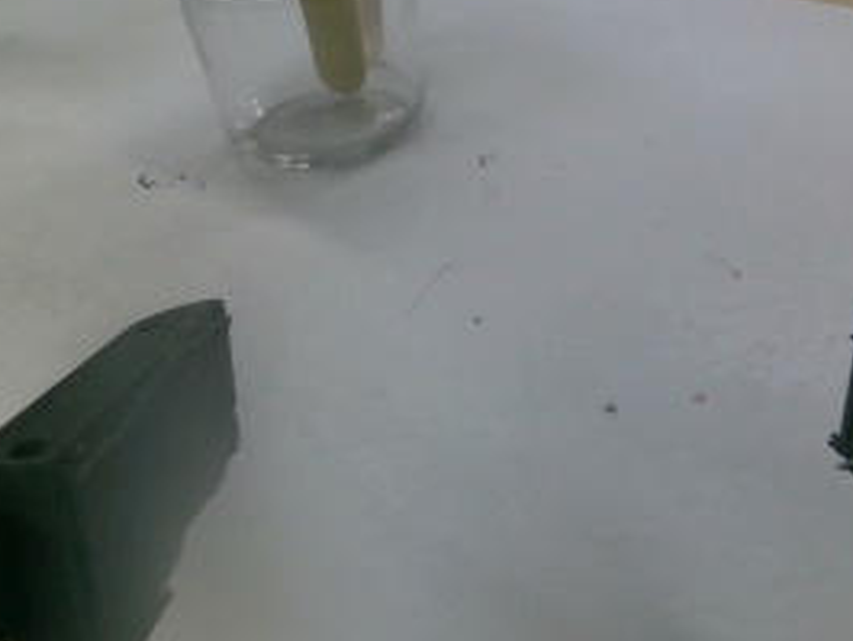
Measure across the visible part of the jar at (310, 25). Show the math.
Real size ≈ 8.0 cm
Edges: (192, 37), (416, 15)
Size in pixels = sqrt((416 - 192)^2 + (37 - 15)^2) = 225 px
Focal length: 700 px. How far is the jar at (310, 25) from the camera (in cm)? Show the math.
Depth = focal length * real size / size in pixels = 700 * 8.0 / 225 = 24.9 cm
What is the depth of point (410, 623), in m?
0.133
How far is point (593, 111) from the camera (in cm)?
28.5
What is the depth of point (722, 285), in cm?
19.9
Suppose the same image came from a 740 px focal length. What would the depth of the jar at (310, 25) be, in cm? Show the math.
Depth = focal length * real size / size in pixels = 740 * 8.0 / 225 = 26.3 cm
